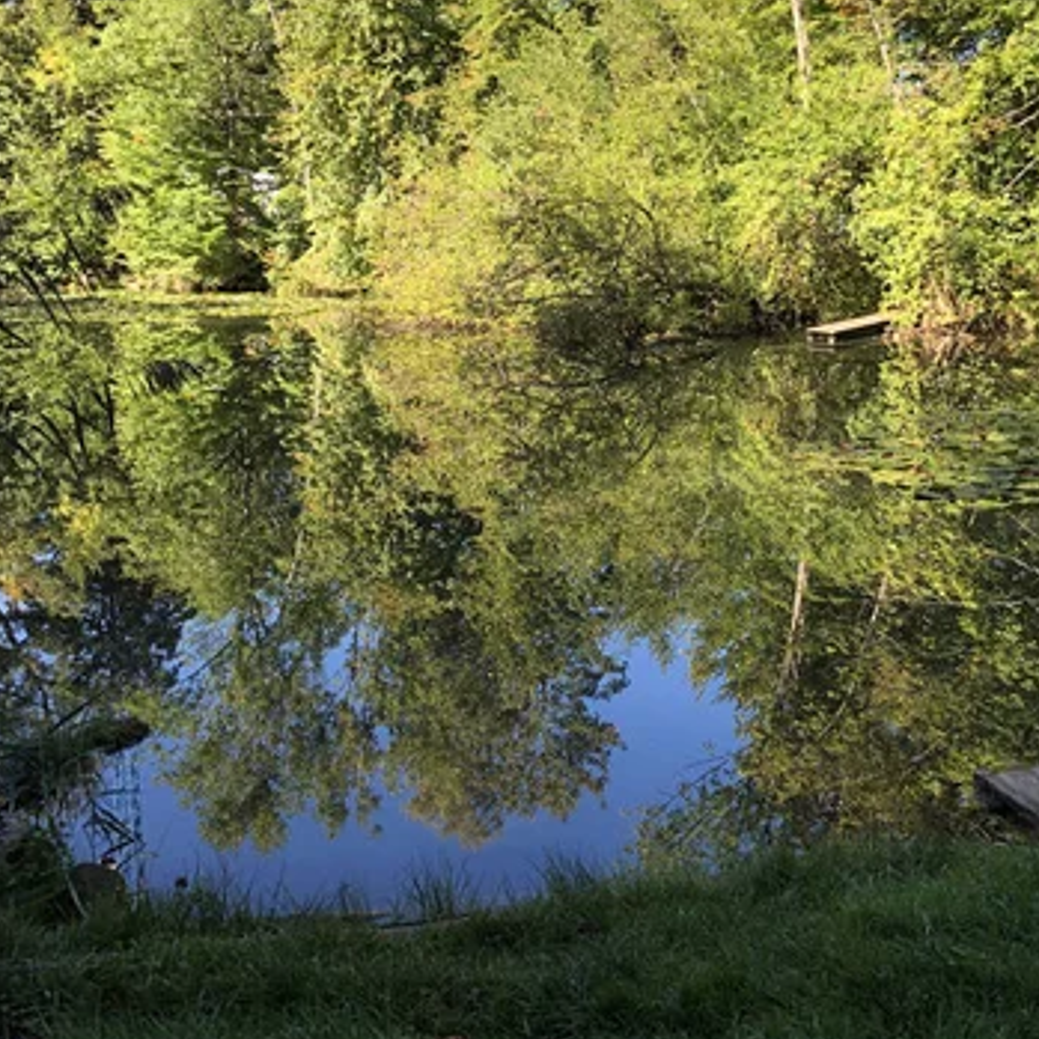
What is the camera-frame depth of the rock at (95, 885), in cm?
403.9
